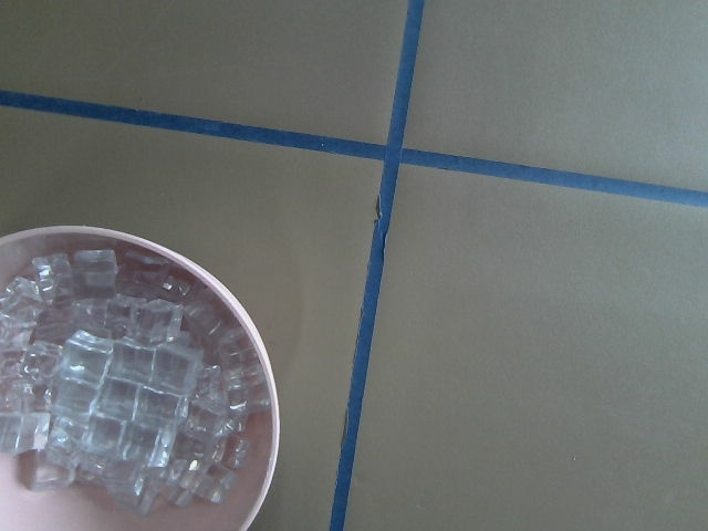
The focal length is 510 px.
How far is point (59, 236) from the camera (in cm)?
25.5
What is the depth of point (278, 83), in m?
0.337
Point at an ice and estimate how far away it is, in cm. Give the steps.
Location: (94, 270)
Edges: (95, 250), (95, 297)
Span in the image = 297 - 250 = 47 px
True span ≈ 2.7 cm
Distance = focal length × true span / span in the image = 510 × 2.7 / 47 = 29.3 cm
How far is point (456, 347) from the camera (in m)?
0.357
